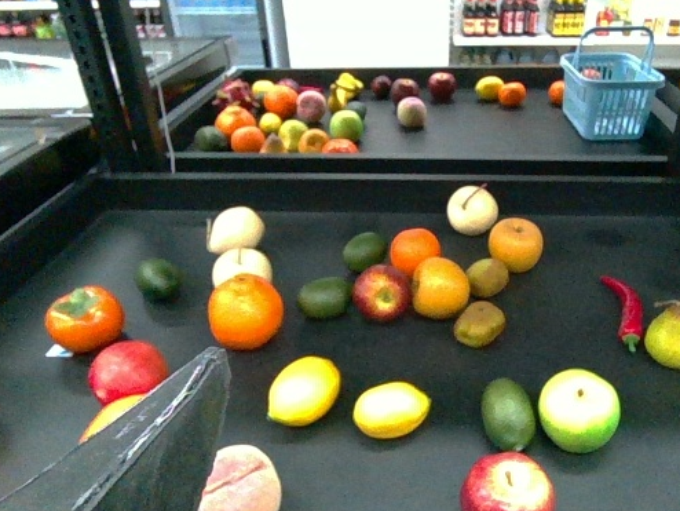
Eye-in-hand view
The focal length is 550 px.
A ruler laid along the lemon at pixel <391, 408> would read about 0.084 m.
The shelf at pixel <622, 503> has a depth from the camera of 0.531 m.
The distance between the lens and the lemon at pixel <391, 408> is 0.585 m.
A grasp on the lemon at pixel <391, 408> requires a jaw opening of about 0.059 m.
